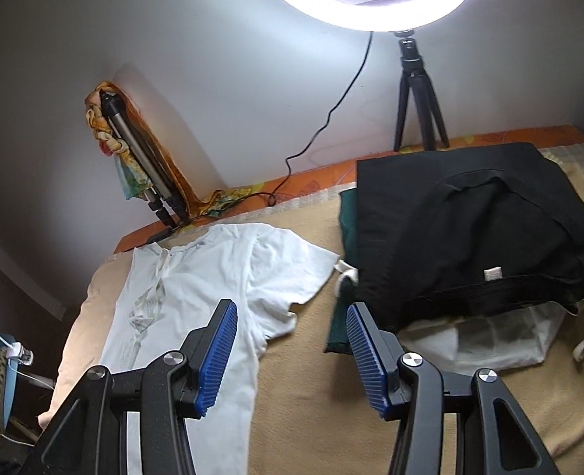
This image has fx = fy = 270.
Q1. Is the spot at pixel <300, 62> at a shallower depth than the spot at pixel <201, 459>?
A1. No.

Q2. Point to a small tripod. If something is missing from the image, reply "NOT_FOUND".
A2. <416, 93>

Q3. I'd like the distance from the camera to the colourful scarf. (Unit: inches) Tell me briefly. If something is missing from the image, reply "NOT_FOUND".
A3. About 16.0 inches from the camera.

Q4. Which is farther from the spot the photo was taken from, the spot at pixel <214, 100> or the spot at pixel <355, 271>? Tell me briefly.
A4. I'd go with the spot at pixel <214, 100>.

